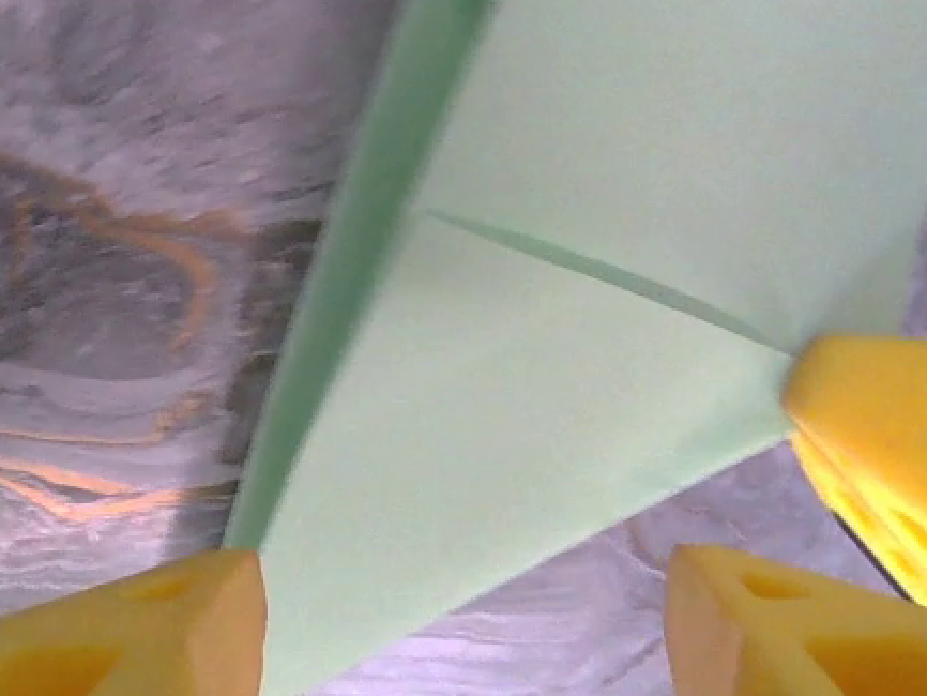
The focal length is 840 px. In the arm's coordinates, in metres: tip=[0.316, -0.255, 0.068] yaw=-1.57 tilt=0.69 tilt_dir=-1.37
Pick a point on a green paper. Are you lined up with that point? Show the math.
Green paper: pixel (606, 206)
Going straight down, the gripper lands at: (252, 421)
Offset right in the picture ≈ 0.050 m
Offset up in the picture ≈ 0.032 m
Picture right, in the arm's axes = (cos(yaw), sin(yaw)) = (cos(-1.57), sin(-1.57)) = (0.001, -1.000)
Picture up, in the arm's axes = (-sin(yaw), cos(yaw)) = (1.000, 0.001)
Move = offset right · picture right + offset up · picture up = 0.050 · (0.001, -1.000) + 0.032 · (1.000, 0.001) = (0.032, -0.050) m
New position = tip + move = (0.316, -0.255) + (0.032, -0.050) = (0.348, -0.305) m
Distance to move = √(0.032² + (-0.050)²) = 0.059 m
Lined up (within 0.02 m)? 0.059 ≥ 0.02, so no
